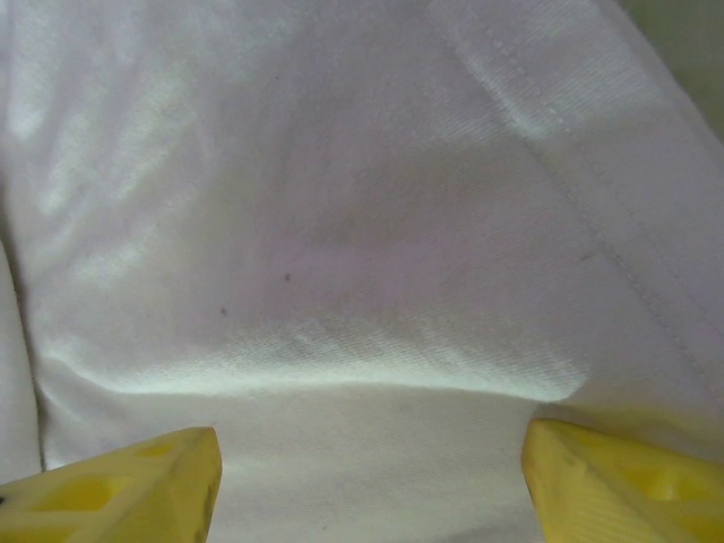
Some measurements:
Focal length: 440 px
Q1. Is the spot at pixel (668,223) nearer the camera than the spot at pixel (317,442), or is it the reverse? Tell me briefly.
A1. The spot at pixel (668,223).

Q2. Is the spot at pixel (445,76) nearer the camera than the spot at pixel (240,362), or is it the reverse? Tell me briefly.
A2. The spot at pixel (445,76).

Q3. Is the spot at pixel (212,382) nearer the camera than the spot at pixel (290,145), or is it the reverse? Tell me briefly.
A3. The spot at pixel (290,145).

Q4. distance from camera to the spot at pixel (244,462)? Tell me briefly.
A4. Maybe 13.1cm.

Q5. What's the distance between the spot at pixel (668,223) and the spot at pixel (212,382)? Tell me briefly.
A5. roughly 11.8cm

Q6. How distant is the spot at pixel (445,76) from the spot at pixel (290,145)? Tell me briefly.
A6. ~3.8cm

